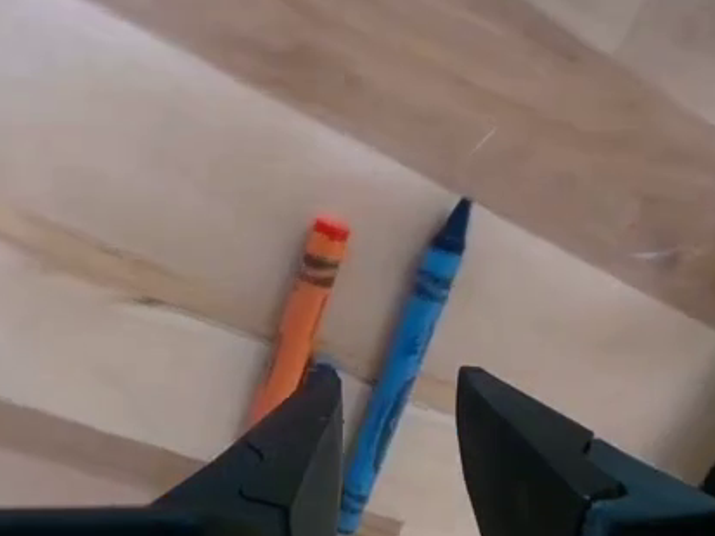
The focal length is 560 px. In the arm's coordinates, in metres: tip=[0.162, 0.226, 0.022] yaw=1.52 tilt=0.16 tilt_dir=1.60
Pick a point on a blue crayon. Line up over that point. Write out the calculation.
Blue crayon: at (400, 367)
Going straight down, the gripper lands at: (376, 323)
Offset right in the picture: about 0.005 m
Offset up in the picture: about -0.009 m
Picture right, in the arm's axes = (cos(yaw), sin(yaw)) = (cos(1.52), sin(1.52)) = (0.051, 0.999)
Picture up, in the arm's axes = (-sin(yaw), cos(yaw)) = (-0.999, 0.051)
Move = offset right * picture right + offset up * picture up = 0.005 * (0.051, 0.999) + (-0.009) * (-0.999, 0.051) = (0.009, 0.005) m
New position = tip + move = (0.162, 0.226) + (0.009, 0.005) = (0.171, 0.231) m
Length of the move = sqrt(0.009^2 + 0.005^2) = 0.010 m
Already lined up (within 0.02 m)? 0.010 < 0.02, so yes
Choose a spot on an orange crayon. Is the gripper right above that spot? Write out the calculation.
Orange crayon: at (302, 320)
Going straight down, the gripper lands at: (376, 323)
Offset right in the picture: about -0.019 m
Offset up in the picture: about 0.004 m
Picture right, in the arm's axes = (cos(yaw), sin(yaw)) = (cos(1.52), sin(1.52)) = (0.051, 0.999)
Picture up, in the arm's axes = (-sin(yaw), cos(yaw)) = (-0.999, 0.051)
Move = offset right * picture right + offset up * picture up = -0.019 * (0.051, 0.999) + 0.004 * (-0.999, 0.051) = (-0.005, -0.019) m
New position = tip + move = (0.162, 0.226) + (-0.005, -0.019) = (0.157, 0.207) m
Length of the move = sqrt((-0.005)^2 + (-0.019)^2) = 0.01965 m
Lined up (within 0.02 m)? 0.01965 < 0.02, so yes
